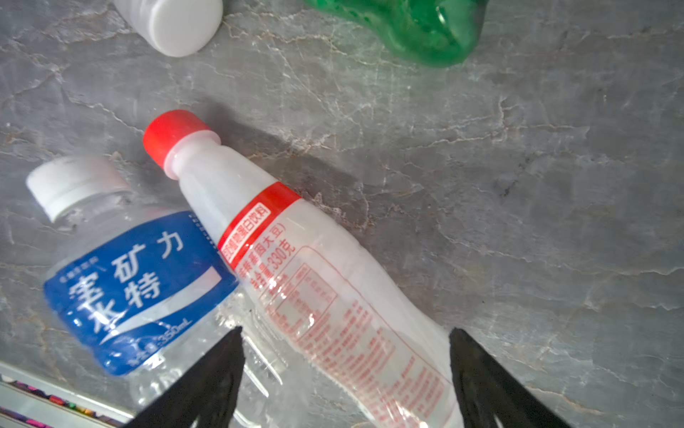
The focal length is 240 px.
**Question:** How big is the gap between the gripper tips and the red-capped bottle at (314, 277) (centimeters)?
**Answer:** 3.0

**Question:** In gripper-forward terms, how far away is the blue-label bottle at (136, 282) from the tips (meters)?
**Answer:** 0.011

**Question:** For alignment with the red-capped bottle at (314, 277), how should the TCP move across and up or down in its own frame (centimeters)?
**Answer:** left: 1.7 and up: 2.2

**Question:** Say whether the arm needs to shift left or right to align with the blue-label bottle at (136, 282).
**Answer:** left

